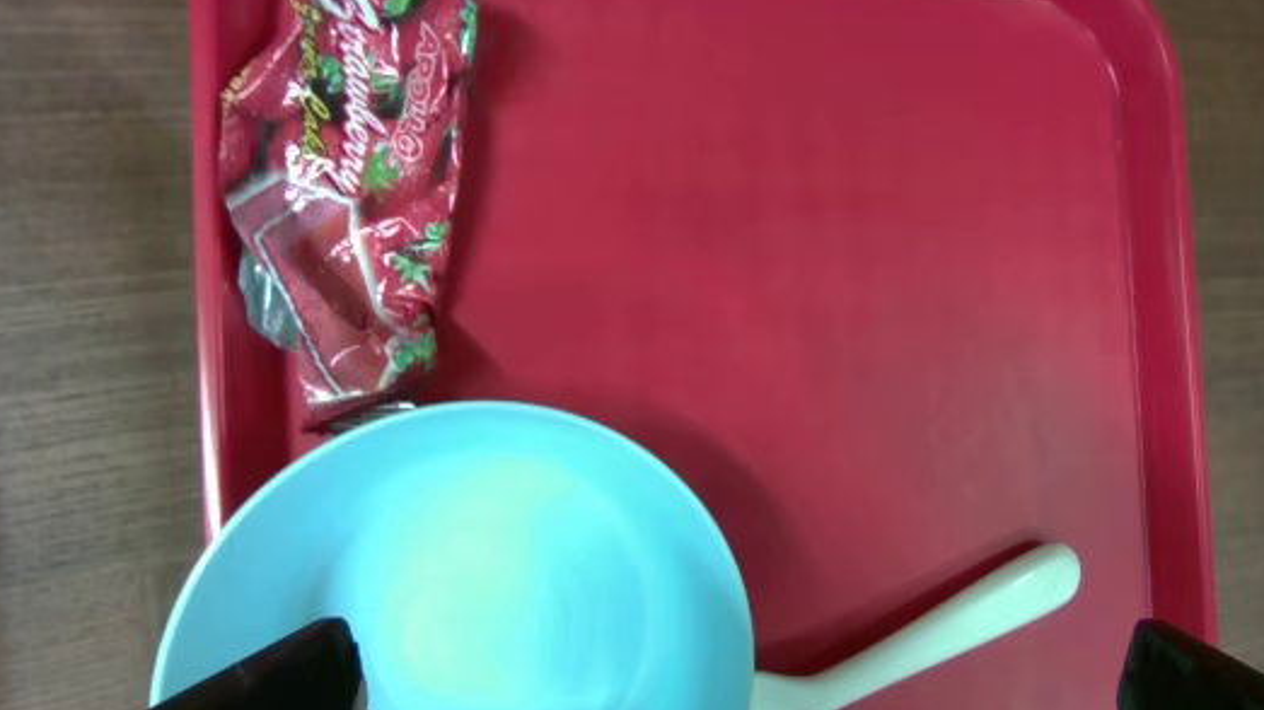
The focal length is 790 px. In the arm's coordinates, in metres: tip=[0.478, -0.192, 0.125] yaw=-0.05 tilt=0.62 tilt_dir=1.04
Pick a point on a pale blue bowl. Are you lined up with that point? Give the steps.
Pale blue bowl: pixel (513, 551)
Spot straight below the gripper: (599, 540)
Gap right in the image ≈ -0.023 m
Gap up in the image ≈ -0.002 m
Image right, in the arm's axes = (cos(yaw), sin(yaw)) = (cos(-0.05), sin(-0.05)) = (0.999, -0.050)
Image up, in the arm's axes = (-sin(yaw), cos(yaw)) = (0.050, 0.999)
Move = gap right × image right + gap up × image up = -0.023 × (0.999, -0.050) + (-0.002) × (0.050, 0.999) = (-0.023, -0.001) m
Target = tip + move = (0.478, -0.192) + (-0.023, -0.001) = (0.455, -0.193) m
Distance to move = √((-0.023)² + (-0.001)²) = 0.023 m
Lined up (within 0.02 m)? 0.023 ≥ 0.02, so no
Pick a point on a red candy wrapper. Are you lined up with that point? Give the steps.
Red candy wrapper: pixel (346, 102)
Spot straight below the gripper: (599, 540)
Gap right in the image ≈ -0.066 m
Gap up in the image ≈ 0.110 m
Image right, in the arm's axes = (cos(yaw), sin(yaw)) = (cos(-0.05), sin(-0.05)) = (0.999, -0.050)
Image up, in the arm's axes = (-sin(yaw), cos(yaw)) = (0.050, 0.999)
Move = gap right × image right + gap up × image up = -0.066 × (0.999, -0.050) + 0.110 × (0.050, 0.999) = (-0.060, 0.113) m
Target = tip + move = (0.478, -0.192) + (-0.060, 0.113) = (0.418, -0.079) m
Distance to move = √((-0.060)² + 0.113²) = 0.128 m
Lined up (within 0.02 m)? 0.128 ≥ 0.02, so no
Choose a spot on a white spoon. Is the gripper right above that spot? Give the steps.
White spoon: pixel (1023, 590)
Spot straight below the gripper: (599, 540)
Gap right in the image ≈ 0.135 m
Gap up in the image ≈ -0.019 m
Image right, in the arm's axes = (cos(yaw), sin(yaw)) = (cos(-0.05), sin(-0.05)) = (0.999, -0.050)
Image up, in the arm's axes = (-sin(yaw), cos(yaw)) = (0.050, 0.999)
Move = gap right × image right + gap up × image up = 0.135 × (0.999, -0.050) + (-0.019) × (0.050, 0.999) = (0.134, -0.026) m
Target = tip + move = (0.478, -0.192) + (0.134, -0.026) = (0.612, -0.218) m
Distance to move = √(0.134² + (-0.026)²) = 0.136 m
Lined up (within 0.02 m)? 0.136 ≥ 0.02, so no
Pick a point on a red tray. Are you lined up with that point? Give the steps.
Red tray: pixel (825, 259)
Spot straight below the gripper: (599, 540)
Gap right in the image ≈ 0.069 m
Gap up in the image ≈ 0.085 m
Image right, in the arm's axes = (cos(yaw), sin(yaw)) = (cos(-0.05), sin(-0.05)) = (0.999, -0.050)
Image up, in the arm's axes = (-sin(yaw), cos(yaw)) = (0.050, 0.999)
Move = gap right × image right + gap up × image up = 0.069 × (0.999, -0.050) + 0.085 × (0.050, 0.999) = (0.073, 0.081) m
Target = tip + move = (0.478, -0.192) + (0.073, 0.081) = (0.551, -0.111) m
Distance to move = √(0.073² + 0.081²) = 0.109 m
Lined up (within 0.02 m)? 0.109 ≥ 0.02, so no
